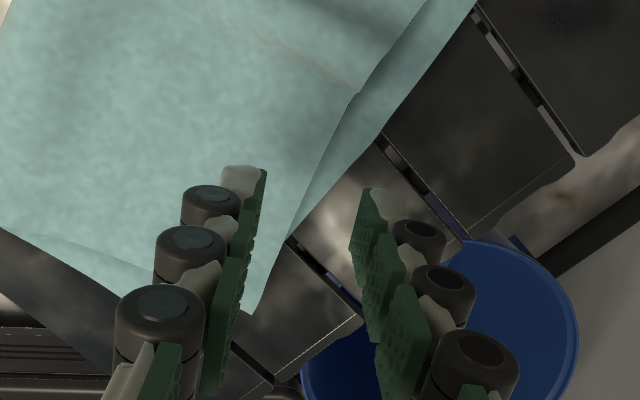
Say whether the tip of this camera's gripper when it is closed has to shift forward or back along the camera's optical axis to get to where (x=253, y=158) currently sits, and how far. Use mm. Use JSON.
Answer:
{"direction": "forward", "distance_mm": 56}

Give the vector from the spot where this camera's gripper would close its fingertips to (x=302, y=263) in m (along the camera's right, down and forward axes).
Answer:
(-0.005, 0.017, 0.084)

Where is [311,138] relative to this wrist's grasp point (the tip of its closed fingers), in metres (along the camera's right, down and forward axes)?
(0.000, -0.034, 0.051)

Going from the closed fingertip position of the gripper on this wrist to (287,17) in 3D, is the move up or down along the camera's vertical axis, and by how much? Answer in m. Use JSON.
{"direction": "up", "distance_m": 0.069}

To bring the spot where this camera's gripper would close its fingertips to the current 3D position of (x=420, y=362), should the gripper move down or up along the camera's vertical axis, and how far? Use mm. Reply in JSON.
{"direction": "down", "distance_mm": 20}

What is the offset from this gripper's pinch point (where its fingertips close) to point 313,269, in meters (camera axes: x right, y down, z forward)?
(0.000, 0.020, 0.085)

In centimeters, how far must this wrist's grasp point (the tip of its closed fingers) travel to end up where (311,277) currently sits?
9.0

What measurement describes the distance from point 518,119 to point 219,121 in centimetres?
11.8

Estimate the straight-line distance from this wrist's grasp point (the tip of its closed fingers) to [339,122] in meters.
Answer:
0.066

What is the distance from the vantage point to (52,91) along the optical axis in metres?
0.186

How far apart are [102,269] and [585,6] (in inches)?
8.56

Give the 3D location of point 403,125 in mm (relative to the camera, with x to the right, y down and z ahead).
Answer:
(33, -30, 211)

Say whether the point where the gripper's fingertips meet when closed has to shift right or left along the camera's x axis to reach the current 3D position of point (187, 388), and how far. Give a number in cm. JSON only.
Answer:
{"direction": "left", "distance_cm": 2.0}

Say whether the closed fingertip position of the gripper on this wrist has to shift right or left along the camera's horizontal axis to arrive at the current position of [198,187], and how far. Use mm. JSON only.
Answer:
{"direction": "left", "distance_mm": 29}

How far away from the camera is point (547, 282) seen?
43.7 cm

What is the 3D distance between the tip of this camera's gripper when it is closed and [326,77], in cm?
6.6

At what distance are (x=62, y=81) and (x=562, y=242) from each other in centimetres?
68.0

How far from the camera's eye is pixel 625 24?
0.655 feet

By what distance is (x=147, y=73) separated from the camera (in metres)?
0.191

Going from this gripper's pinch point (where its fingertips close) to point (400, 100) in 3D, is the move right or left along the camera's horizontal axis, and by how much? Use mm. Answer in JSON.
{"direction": "right", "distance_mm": 33}
